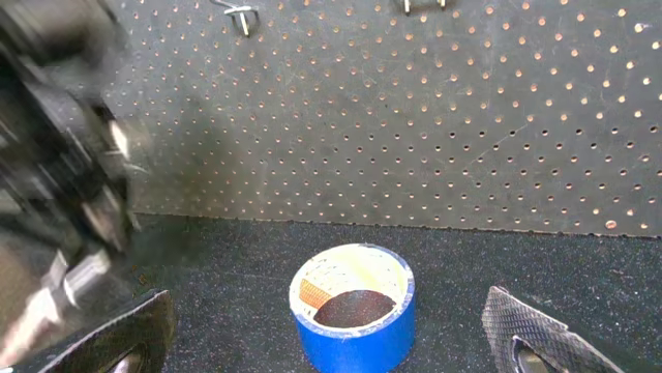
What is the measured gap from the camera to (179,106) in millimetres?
402

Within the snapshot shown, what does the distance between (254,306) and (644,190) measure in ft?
1.154

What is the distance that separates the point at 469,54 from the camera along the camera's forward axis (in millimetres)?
281

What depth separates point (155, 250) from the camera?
0.387 meters

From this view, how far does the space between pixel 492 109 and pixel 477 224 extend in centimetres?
11.9

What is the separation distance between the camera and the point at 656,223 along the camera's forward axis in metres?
0.296

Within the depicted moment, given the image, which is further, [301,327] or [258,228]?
[258,228]

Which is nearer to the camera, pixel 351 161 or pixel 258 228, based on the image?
pixel 351 161

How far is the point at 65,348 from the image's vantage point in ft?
0.201

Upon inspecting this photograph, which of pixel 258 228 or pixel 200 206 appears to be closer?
pixel 258 228

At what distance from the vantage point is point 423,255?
0.326 metres

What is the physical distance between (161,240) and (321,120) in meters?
0.238

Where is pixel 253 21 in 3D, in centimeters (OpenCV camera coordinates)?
(-7.5, -16.4, 32.6)

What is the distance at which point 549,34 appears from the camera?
10.13 inches

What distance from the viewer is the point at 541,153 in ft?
0.984

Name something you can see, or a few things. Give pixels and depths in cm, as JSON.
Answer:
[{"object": "tape roll", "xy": [353, 305], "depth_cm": 28.4}, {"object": "pegboard", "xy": [434, 123], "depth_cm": 31.7}]

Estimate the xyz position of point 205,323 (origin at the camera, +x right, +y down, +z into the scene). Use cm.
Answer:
(-10.7, 11.3, 28.6)

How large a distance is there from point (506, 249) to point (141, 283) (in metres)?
0.361
